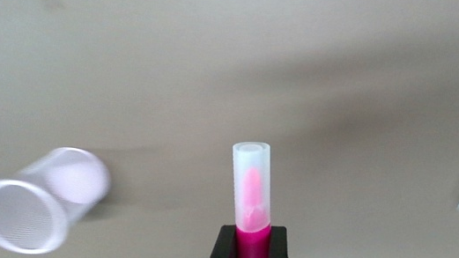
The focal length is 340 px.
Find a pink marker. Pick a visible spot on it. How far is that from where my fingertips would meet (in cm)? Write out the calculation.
Where the fingertips would meet: pixel (252, 246), depth ≈ 16.4 cm
Pink marker: pixel (250, 157), depth ≈ 14.1 cm
Forward = object depth - fingertip depth = 14.1 - 16.4 = -2.3 cm
Right of the fingertips ≈ 0.1 cm
Down from the fingertips ≈ -4.6 cm
Distance = √(forward² + right² + down²) = √((-2.3)² + 0.1² + (-4.6)²) = 5.1 cm
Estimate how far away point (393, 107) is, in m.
0.39
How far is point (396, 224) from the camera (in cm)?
44.1
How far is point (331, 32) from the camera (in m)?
0.37
